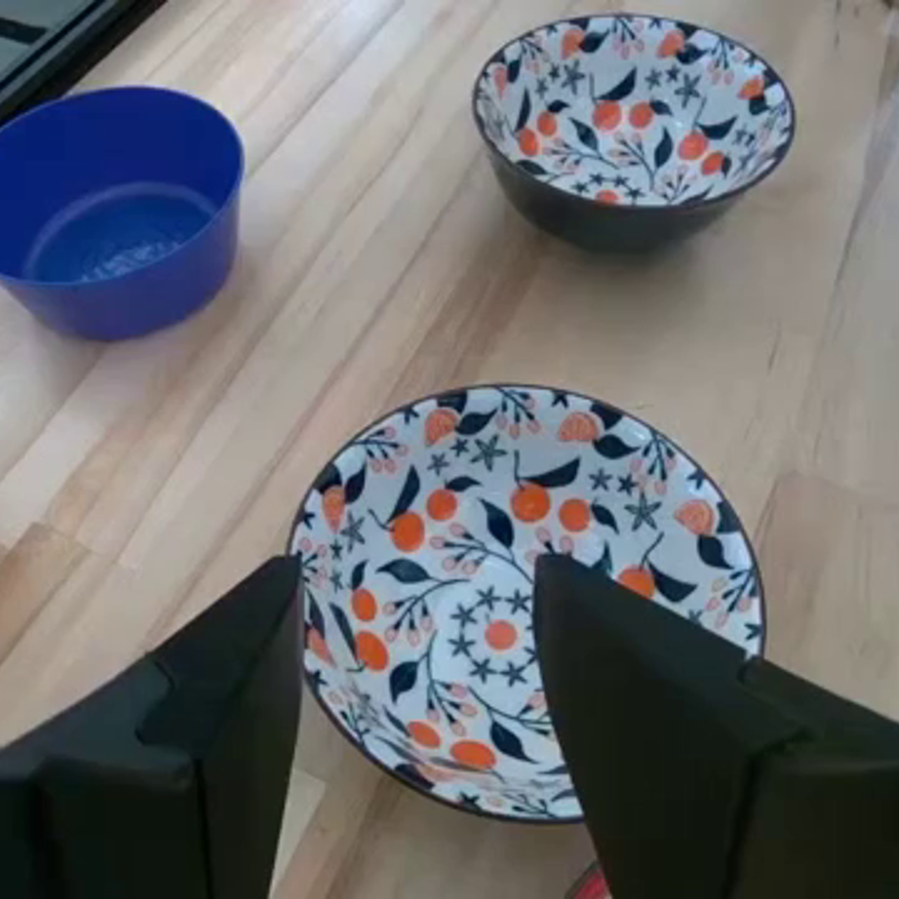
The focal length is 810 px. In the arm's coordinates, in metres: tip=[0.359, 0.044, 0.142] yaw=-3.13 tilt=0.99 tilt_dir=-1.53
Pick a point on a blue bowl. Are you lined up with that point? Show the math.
Blue bowl: at (98, 188)
Spot straight below the gripper: (417, 781)
Offset right in the picture ≈ -0.133 m
Offset up in the picture ≈ 0.273 m
Picture right, in the arm's axes = (cos(yaw), sin(yaw)) = (cos(-3.13), sin(-3.13)) = (-1.000, -0.012)
Picture up, in the arm's axes = (-sin(yaw), cos(yaw)) = (0.012, -1.000)
Move = offset right × picture right + offset up × picture up = -0.133 × (-1.000, -0.012) + 0.273 × (0.012, -1.000) = (0.136, -0.271) m
New position = tip + move = (0.359, 0.044) + (0.136, -0.271) = (0.495, -0.227) m
Length of the move = √(0.136² + (-0.271)²) = 0.303 m
Lined up (within 0.02 m)? 0.303 ≥ 0.02, so no
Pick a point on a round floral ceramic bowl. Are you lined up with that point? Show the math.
Round floral ceramic bowl: at (503, 473)
Spot straight below the gripper: (417, 781)
Offset right in the picture ≈ 0.032 m
Offset up in the picture ≈ 0.098 m
Picture right, in the arm's axes = (cos(yaw), sin(yaw)) = (cos(-3.13), sin(-3.13)) = (-1.000, -0.012)
Picture up, in the arm's axes = (-sin(yaw), cos(yaw)) = (0.012, -1.000)
Move = offset right × picture right + offset up × picture up = 0.032 × (-1.000, -0.012) + 0.098 × (0.012, -1.000) = (-0.031, -0.098) m
New position = tip + move = (0.359, 0.044) + (-0.031, -0.098) = (0.328, -0.054) m
Length of the move = √((-0.031)² + (-0.098)²) = 0.103 m
Lined up (within 0.02 m)? 0.103 ≥ 0.02, so no
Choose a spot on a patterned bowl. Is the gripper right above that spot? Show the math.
Patterned bowl: at (630, 108)
Spot straight below the gripper: (417, 781)
Offset right in the picture ≈ 0.108 m
Offset up in the picture ≈ 0.285 m
Picture right, in the arm's axes = (cos(yaw), sin(yaw)) = (cos(-3.13), sin(-3.13)) = (-1.000, -0.012)
Picture up, in the arm's axes = (-sin(yaw), cos(yaw)) = (0.012, -1.000)
Move = offset right × picture right + offset up × picture up = 0.108 × (-1.000, -0.012) + 0.285 × (0.012, -1.000) = (-0.105, -0.286) m
New position = tip + move = (0.359, 0.044) + (-0.105, -0.286) = (0.254, -0.242) m
Length of the move = √((-0.105)² + (-0.286)²) = 0.305 m
Lined up (within 0.02 m)? 0.305 ≥ 0.02, so no
